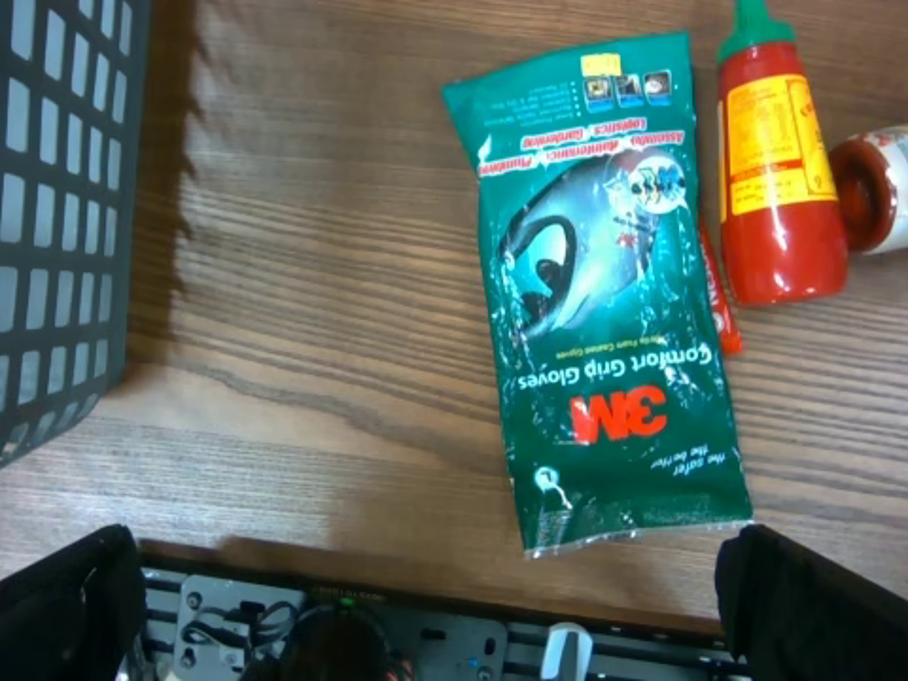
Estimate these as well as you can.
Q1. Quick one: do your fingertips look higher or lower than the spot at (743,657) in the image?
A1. Higher

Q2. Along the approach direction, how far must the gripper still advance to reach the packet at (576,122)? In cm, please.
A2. 28.8 cm

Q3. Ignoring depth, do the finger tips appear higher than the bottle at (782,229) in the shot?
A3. No

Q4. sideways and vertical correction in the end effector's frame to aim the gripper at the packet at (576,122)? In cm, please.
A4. Right: 7.5 cm, up: 3.2 cm

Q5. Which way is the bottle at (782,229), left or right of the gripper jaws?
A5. Right

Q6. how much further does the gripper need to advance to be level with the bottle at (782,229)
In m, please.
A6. 0.245 m

